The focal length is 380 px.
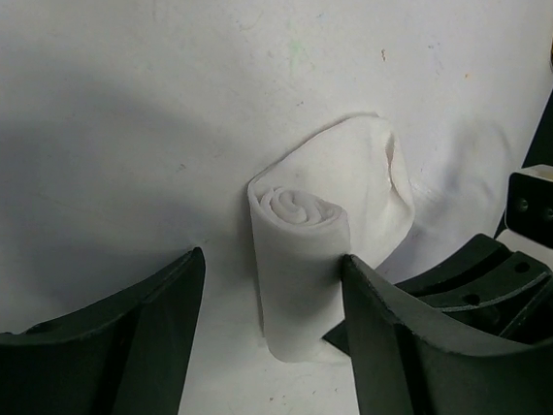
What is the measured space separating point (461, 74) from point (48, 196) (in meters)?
0.260

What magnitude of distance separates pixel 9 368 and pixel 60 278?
7.9 centimetres

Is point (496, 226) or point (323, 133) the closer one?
point (323, 133)

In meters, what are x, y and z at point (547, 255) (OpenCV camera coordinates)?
(0.163, 0.029, 0.220)

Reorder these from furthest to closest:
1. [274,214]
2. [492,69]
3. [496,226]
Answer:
[496,226]
[492,69]
[274,214]

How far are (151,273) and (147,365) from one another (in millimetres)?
53

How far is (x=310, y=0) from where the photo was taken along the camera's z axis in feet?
0.506

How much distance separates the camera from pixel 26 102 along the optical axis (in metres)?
0.101

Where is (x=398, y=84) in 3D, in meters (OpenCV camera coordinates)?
(0.069, -0.069, 0.213)

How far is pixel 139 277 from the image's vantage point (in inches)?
5.47

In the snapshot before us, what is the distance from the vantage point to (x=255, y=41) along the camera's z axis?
0.143 meters

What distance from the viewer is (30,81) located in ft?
0.331

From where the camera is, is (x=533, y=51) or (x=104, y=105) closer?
(x=104, y=105)

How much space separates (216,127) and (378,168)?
10.8cm

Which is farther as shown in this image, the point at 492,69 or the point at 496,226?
the point at 496,226

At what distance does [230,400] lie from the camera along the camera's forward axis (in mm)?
195

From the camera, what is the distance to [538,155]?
16.43 inches

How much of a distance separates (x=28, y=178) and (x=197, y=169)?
2.11 inches

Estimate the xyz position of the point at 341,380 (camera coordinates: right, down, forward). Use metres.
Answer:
(0.049, 0.129, 0.277)

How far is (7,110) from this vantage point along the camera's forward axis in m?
0.099

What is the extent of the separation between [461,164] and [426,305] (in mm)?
248

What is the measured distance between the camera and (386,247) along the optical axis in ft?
0.789

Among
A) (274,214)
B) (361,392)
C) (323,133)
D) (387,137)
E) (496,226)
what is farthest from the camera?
(496,226)
